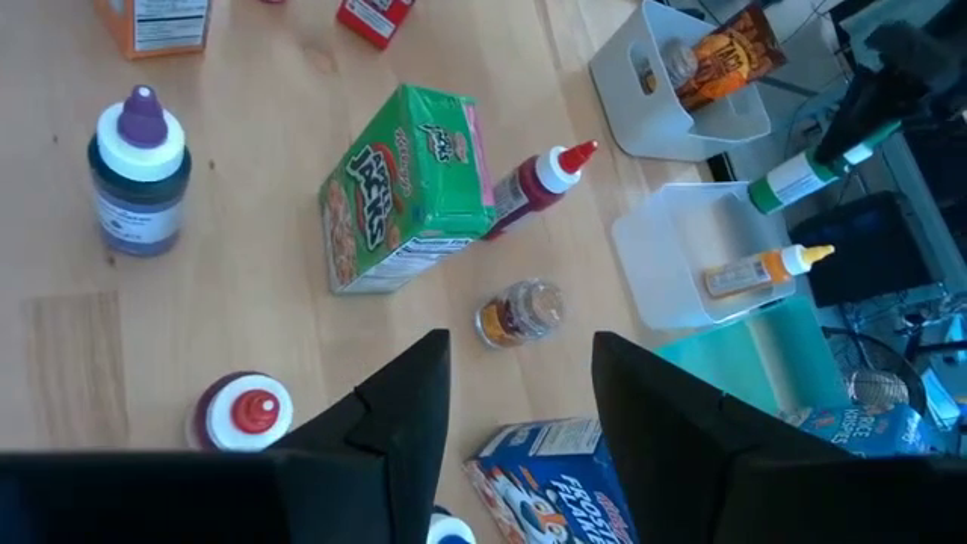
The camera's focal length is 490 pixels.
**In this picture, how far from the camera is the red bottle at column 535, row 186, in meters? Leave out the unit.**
0.320

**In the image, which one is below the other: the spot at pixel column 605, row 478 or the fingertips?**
the spot at pixel column 605, row 478

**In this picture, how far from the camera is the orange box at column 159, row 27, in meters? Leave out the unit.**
0.266

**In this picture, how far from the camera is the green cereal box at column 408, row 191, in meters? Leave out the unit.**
0.225

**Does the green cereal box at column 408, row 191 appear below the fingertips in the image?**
no

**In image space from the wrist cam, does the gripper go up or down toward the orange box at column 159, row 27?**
up

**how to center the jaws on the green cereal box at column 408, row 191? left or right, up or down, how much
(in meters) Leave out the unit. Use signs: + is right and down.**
(-0.044, -0.010)

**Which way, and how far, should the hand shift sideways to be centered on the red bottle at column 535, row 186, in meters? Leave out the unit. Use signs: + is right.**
0.024

